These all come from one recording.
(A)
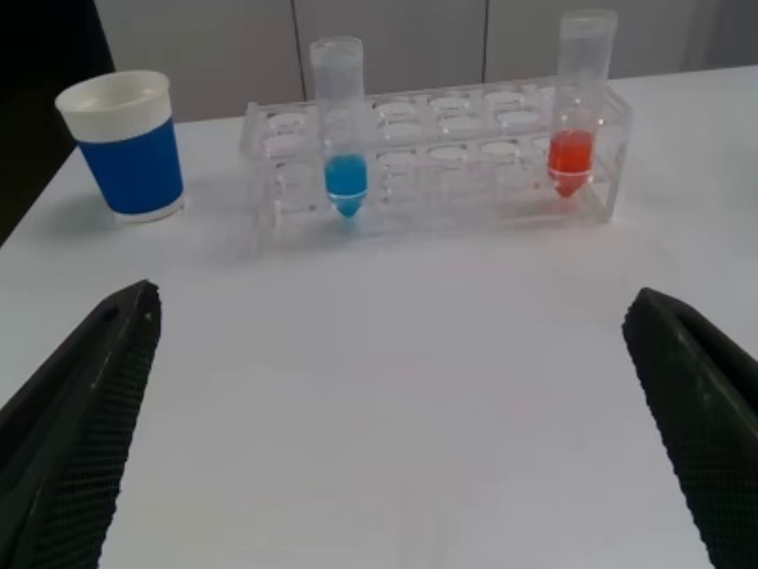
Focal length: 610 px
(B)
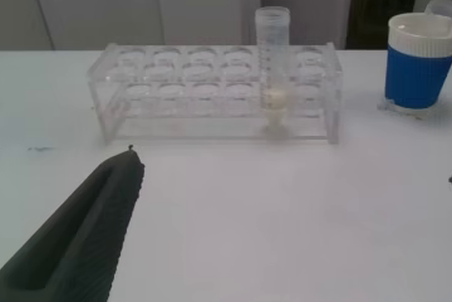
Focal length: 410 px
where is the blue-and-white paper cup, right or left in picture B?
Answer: right
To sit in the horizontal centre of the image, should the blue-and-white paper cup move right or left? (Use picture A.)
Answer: right
